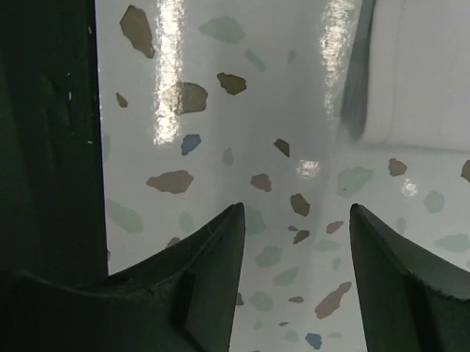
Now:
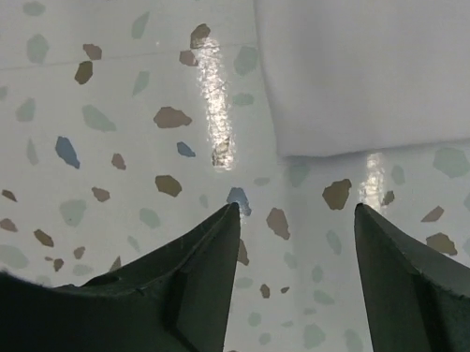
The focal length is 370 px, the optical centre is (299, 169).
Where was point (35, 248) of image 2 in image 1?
[282, 214]
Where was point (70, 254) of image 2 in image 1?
[323, 226]
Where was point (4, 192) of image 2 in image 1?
[278, 141]
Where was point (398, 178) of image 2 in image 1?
out of view
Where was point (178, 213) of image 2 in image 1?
[466, 203]
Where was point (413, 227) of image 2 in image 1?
out of view
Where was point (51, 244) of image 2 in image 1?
[306, 213]
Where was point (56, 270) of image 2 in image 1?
[296, 241]
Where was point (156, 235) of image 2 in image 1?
[431, 221]
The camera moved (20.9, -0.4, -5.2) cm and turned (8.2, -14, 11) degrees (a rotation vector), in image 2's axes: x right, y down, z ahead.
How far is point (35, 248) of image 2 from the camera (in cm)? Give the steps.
Same point in image 1: (282, 214)
Lens distortion: too large to triangulate
Depth ≈ 22.9 cm
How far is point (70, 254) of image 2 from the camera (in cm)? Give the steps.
Same point in image 1: (323, 226)
Lens distortion: small
With the camera's turn undone = (323, 226) rotated by (-8.2, 14, -11) degrees = (436, 271)
Parallax in x = 436 − 70 = 366 px
Pixels from centre = 436 − 299 = 137 px
Depth = (focal length × move right − pixels from centre × move ahead) / parallax = (370 × 20.9 − 137 × (-5.2)) / 366 = (7733 − (-712.4)) / 366 = 8445.4 / 366 = 23.1 cm
